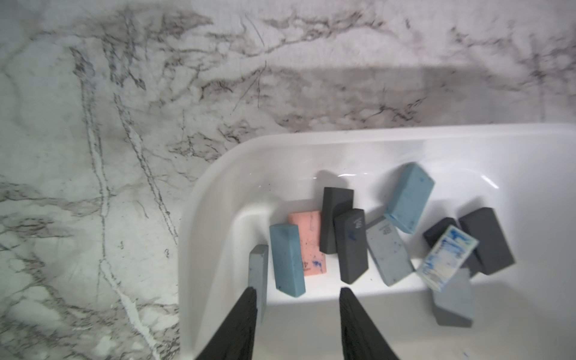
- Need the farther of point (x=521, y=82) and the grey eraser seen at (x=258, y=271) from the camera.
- Point (x=521, y=82)
